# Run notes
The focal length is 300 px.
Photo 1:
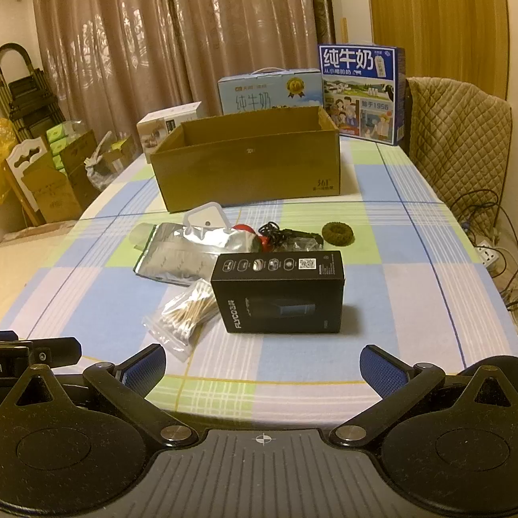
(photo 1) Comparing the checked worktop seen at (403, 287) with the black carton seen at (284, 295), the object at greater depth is the checked worktop.
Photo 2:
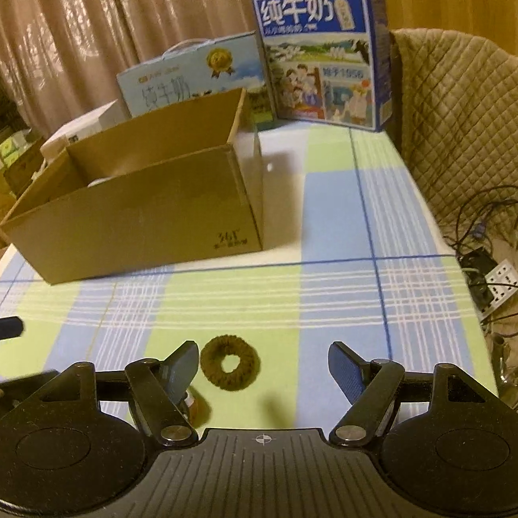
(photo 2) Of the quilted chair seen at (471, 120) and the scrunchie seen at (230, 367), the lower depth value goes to the scrunchie.
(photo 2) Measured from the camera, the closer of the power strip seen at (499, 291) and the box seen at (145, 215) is the box.
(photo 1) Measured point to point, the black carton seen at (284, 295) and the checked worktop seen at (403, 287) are 17.0 cm apart.
